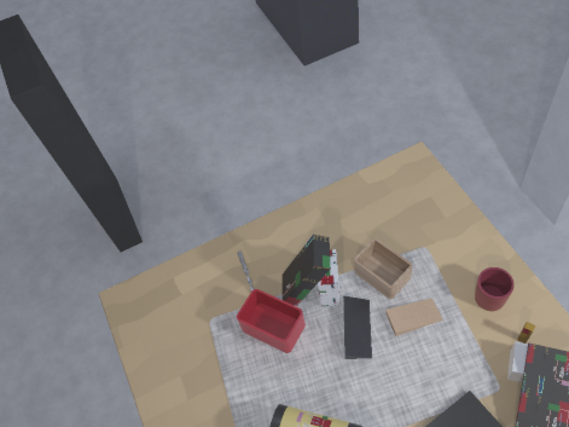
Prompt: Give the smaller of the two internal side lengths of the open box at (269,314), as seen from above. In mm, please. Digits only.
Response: 59

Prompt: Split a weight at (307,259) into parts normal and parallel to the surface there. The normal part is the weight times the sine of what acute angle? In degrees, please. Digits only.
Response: 28

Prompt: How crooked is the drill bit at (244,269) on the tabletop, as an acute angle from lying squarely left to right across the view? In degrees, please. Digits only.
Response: 70

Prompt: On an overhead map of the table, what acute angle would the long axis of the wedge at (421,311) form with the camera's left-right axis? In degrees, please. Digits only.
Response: 16

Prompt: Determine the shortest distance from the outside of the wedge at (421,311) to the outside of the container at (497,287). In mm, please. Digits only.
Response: 68

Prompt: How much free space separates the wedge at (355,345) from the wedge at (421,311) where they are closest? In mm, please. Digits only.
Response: 28

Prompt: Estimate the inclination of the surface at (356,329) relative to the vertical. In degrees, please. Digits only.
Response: 67

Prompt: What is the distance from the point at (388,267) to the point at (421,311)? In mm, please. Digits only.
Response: 103

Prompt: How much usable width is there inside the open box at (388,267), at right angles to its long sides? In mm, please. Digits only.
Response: 54

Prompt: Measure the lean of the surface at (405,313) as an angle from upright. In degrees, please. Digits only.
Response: 79

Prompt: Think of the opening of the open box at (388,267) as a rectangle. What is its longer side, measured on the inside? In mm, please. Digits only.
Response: 81

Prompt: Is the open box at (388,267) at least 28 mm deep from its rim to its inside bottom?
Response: Yes.

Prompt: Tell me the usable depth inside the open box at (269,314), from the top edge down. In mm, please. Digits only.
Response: 50

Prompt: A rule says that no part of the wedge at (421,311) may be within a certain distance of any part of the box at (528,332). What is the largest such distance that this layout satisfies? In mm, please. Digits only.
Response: 125

